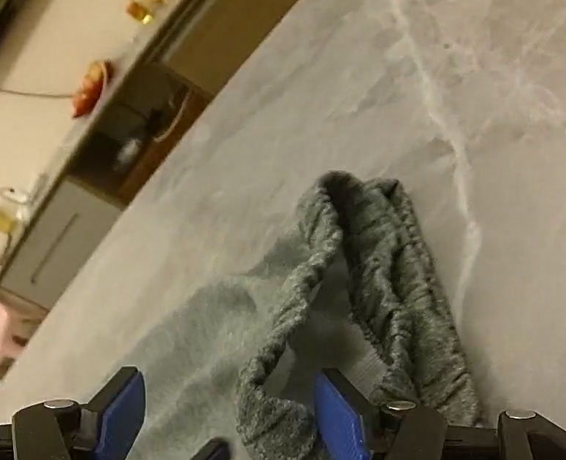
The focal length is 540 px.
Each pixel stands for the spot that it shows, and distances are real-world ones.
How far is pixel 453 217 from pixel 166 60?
138.4cm

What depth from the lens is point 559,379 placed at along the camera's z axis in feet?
0.461

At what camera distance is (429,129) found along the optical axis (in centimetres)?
25.2

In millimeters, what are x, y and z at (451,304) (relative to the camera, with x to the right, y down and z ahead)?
(61, 26, 187)

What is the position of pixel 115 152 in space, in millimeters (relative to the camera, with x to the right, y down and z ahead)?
(-575, -275, 1810)

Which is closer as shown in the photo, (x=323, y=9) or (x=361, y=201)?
(x=361, y=201)

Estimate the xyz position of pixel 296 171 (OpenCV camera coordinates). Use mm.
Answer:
(9, -36, 338)

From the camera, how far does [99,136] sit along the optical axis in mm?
1764

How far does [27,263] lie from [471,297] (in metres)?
1.912

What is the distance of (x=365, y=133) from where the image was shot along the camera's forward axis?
0.971 ft

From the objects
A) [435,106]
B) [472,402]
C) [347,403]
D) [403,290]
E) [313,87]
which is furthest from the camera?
[313,87]

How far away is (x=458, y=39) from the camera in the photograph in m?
0.267

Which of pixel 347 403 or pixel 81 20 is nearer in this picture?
pixel 347 403

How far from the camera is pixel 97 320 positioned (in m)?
0.507

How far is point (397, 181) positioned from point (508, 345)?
0.360ft

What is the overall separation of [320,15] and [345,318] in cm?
32.1

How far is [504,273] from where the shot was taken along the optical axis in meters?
0.177

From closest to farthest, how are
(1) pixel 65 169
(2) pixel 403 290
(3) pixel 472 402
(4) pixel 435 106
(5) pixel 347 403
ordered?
(5) pixel 347 403, (3) pixel 472 402, (2) pixel 403 290, (4) pixel 435 106, (1) pixel 65 169

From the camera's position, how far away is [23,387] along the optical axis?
0.638 m

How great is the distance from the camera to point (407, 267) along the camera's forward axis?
0.201 metres

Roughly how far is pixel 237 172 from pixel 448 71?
19.2cm

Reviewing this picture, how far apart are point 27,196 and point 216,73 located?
2.869ft

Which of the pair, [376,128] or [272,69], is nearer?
[376,128]
